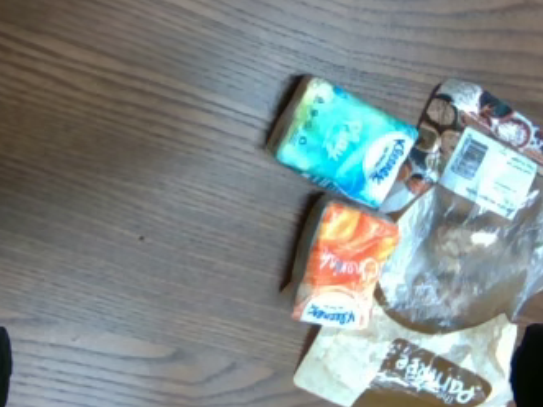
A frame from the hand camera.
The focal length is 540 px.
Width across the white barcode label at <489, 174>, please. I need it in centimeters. Roughly 4.9 centimetres.
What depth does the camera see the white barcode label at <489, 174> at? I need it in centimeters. Roughly 32.4 centimetres.
